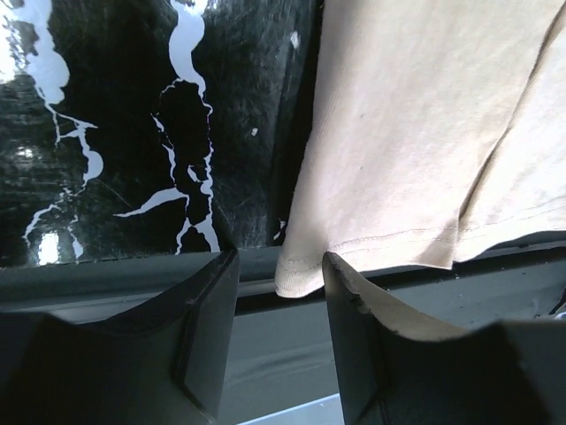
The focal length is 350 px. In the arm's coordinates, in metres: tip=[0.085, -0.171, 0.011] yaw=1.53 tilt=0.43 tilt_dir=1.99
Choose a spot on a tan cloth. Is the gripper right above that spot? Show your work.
Tan cloth: pixel (435, 161)
Spot straight below the gripper: (279, 260)
Gap right in the image ≈ 0.074 m
Gap up in the image ≈ 0.033 m
Image right, in the arm's axes = (cos(yaw), sin(yaw)) = (cos(1.53), sin(1.53)) = (0.041, 0.999)
Image up, in the arm's axes = (-sin(yaw), cos(yaw)) = (-0.999, 0.041)
Move = gap right × image right + gap up × image up = 0.074 × (0.041, 0.999) + 0.033 × (-0.999, 0.041) = (-0.030, 0.075) m
New position = tip + move = (0.085, -0.171) + (-0.030, 0.075) = (0.055, -0.096) m
Distance to move = √((-0.030)² + 0.075²) = 0.081 m
Lined up (within 0.02 m)? 0.081 ≥ 0.02, so no
